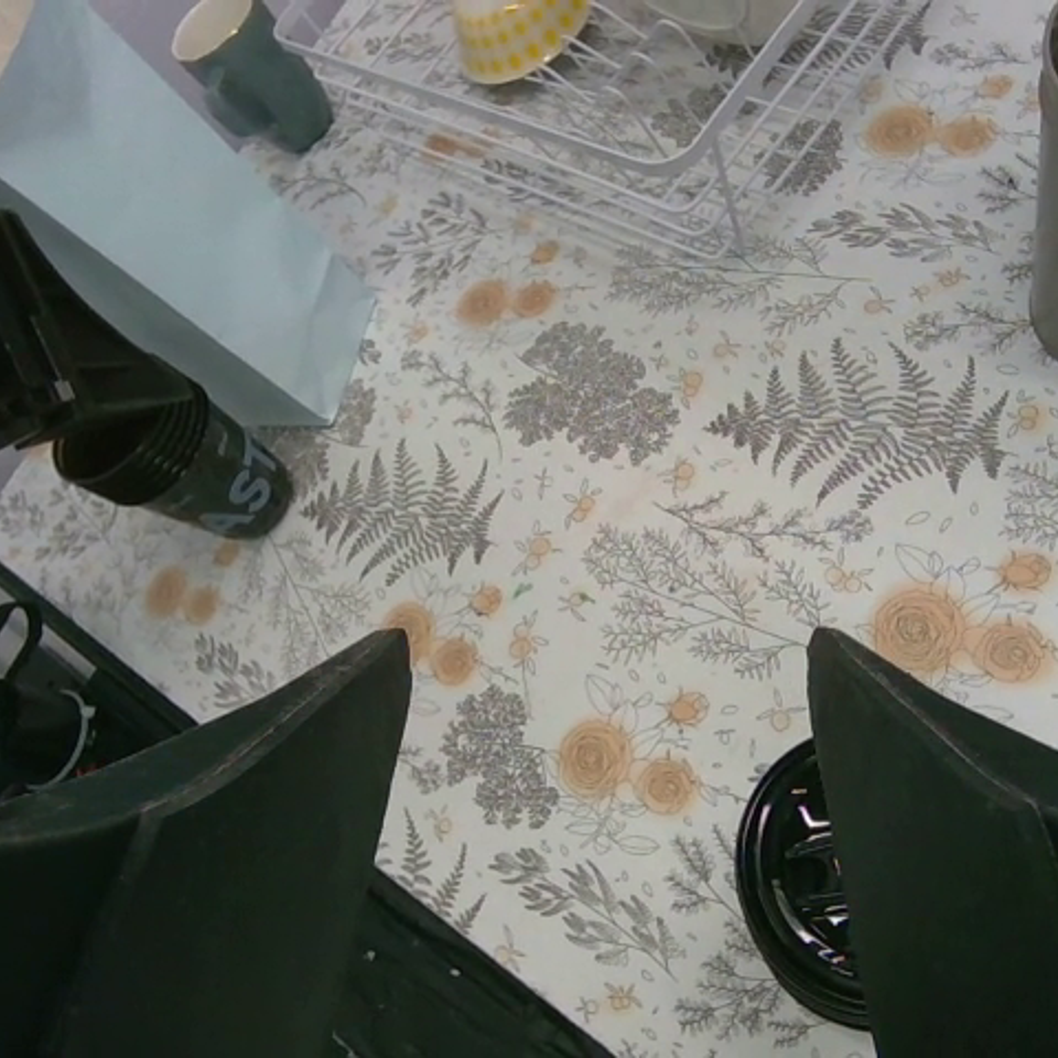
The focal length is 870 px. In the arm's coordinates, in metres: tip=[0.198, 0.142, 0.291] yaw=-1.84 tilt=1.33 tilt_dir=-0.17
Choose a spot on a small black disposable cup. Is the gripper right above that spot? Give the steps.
Small black disposable cup: pixel (184, 461)
Spot straight below the gripper: (851, 829)
Offset right in the picture ~ -0.341 m
Offset up in the picture ~ 0.204 m
Picture right, in the arm's axes = (cos(yaw), sin(yaw)) = (cos(-1.84), sin(-1.84)) = (-0.266, -0.964)
Picture up, in the arm's axes = (-sin(yaw), cos(yaw)) = (0.964, -0.266)
Move = offset right * picture right + offset up * picture up = -0.341 * (-0.266, -0.964) + 0.204 * (0.964, -0.266) = (0.287, 0.274) m
Target = tip + move = (0.198, 0.142) + (0.287, 0.274) = (0.485, 0.416) m
Length of the move = sqrt(0.287**2 + 0.274**2) = 0.397 m
Lined up (within 0.02 m)? 0.397 >= 0.02, so no
